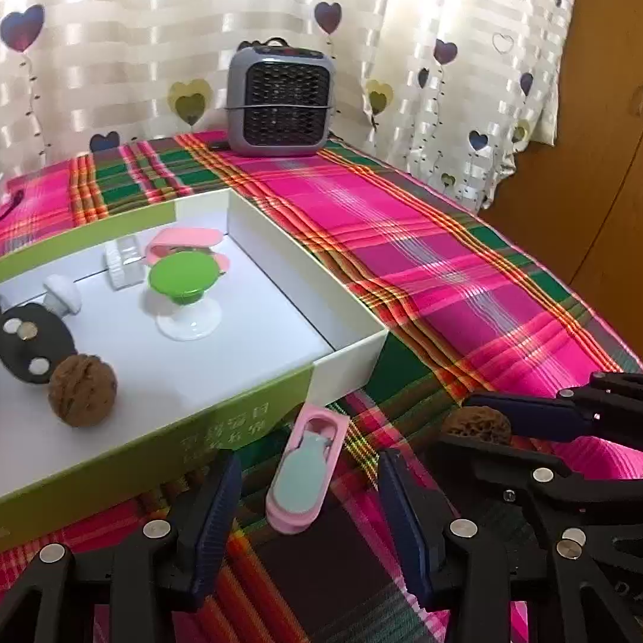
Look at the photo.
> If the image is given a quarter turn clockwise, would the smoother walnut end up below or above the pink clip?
Above.
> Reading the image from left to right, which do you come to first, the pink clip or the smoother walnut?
The smoother walnut.
